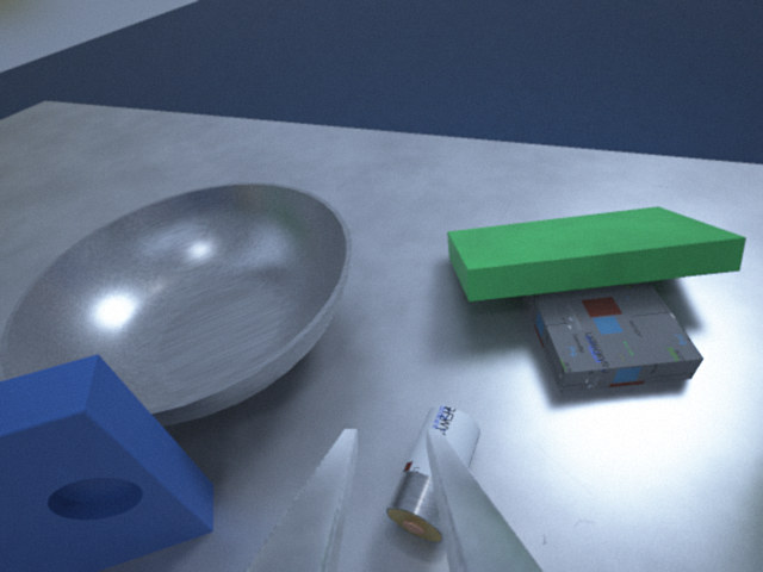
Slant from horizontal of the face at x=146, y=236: 63 degrees
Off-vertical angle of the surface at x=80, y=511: 39 degrees
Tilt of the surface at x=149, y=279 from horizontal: 42 degrees
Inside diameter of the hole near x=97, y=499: 0.029 meters
